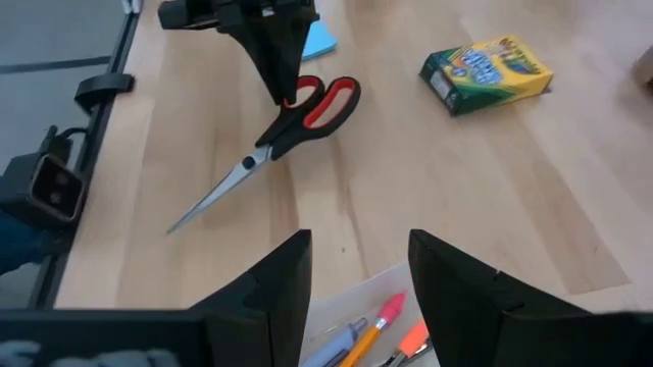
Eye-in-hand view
* **the yellow-green crayon box at (484,74) horizontal offset from tool tip:** 14.4 cm right
* **pre-approach TCP alignment for the grey-blue pen at (343,342):** 0.1 cm left, 11.4 cm down
* **the orange pencil at (391,310) lateral position vs fingertips:** 3.2 cm right
* **forward end effector travel left to the orange pencil at (391,310):** 8.3 cm
* **wrist cam up-down from the tool axis to the orange pencil at (391,310):** 10.2 cm down
* **approach-axis distance from the jaw tips to the yellow-green crayon box at (484,74):** 24.9 cm
